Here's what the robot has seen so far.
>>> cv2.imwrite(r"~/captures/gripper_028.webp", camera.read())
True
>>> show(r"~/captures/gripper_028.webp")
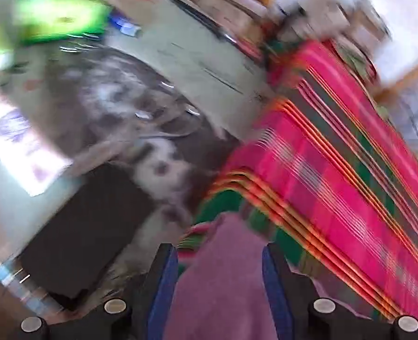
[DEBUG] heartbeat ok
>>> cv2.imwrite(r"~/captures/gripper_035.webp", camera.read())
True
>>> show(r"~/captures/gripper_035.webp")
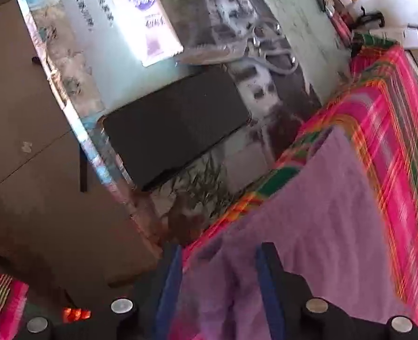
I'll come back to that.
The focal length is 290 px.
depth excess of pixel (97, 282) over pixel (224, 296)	0.59 metres
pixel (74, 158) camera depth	0.74 metres
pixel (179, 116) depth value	0.27 metres
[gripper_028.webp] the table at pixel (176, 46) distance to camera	0.46 metres
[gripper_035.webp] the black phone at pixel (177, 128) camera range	0.27 metres
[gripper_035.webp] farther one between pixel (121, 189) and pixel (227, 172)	Pixel (227, 172)
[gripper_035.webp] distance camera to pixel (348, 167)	0.19 metres
